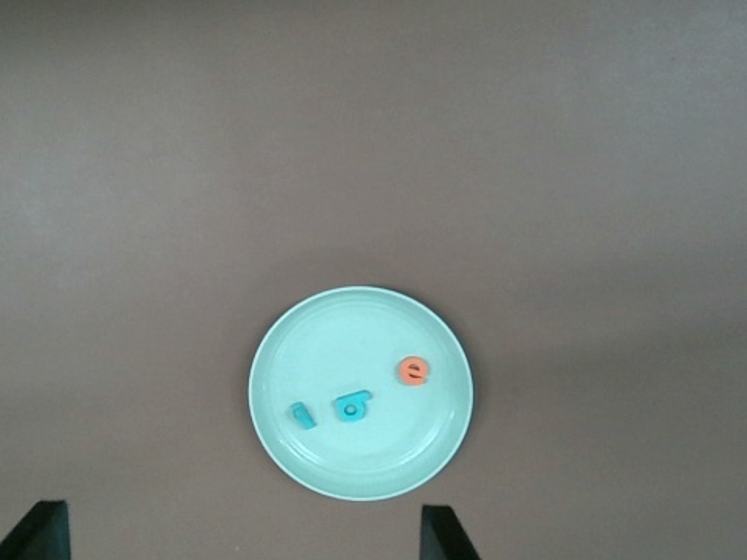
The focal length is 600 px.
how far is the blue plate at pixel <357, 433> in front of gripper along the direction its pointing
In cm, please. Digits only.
38.7
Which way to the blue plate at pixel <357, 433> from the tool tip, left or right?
right
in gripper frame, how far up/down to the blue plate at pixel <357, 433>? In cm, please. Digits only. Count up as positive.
-11.0
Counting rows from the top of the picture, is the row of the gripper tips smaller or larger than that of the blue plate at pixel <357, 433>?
larger
